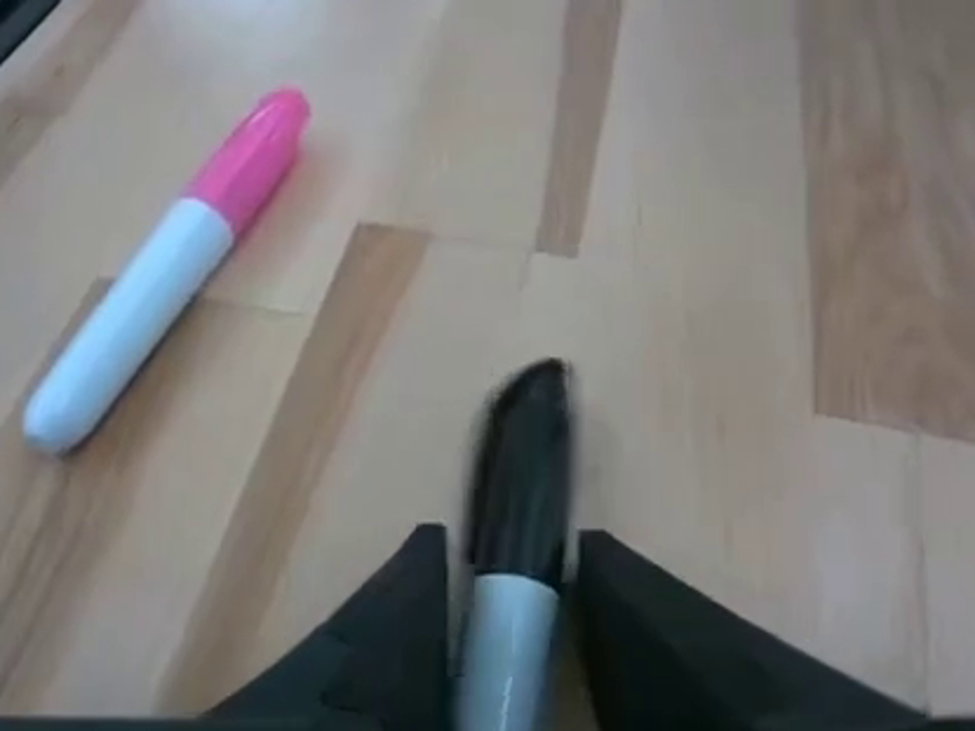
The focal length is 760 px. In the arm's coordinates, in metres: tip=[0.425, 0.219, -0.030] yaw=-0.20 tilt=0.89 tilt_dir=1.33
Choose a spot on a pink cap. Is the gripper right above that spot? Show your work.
Pink cap: pixel (240, 175)
Where the gripper would land: (511, 554)
Offset right in the image ≈ -0.042 m
Offset up in the image ≈ 0.053 m
Image right, in the arm's axes = (cos(yaw), sin(yaw)) = (cos(-0.20), sin(-0.20)) = (0.980, -0.199)
Image up, in the arm's axes = (-sin(yaw), cos(yaw)) = (0.199, 0.980)
Move = offset right × image right + offset up × image up = -0.042 × (0.980, -0.199) + 0.053 × (0.199, 0.980) = (-0.031, 0.060) m
Target = tip + move = (0.425, 0.219) + (-0.031, 0.060) = (0.394, 0.279) m
Length of the move = √((-0.031)² + 0.060²) = 0.068 m
Lined up (within 0.02 m)? 0.068 ≥ 0.02, so no
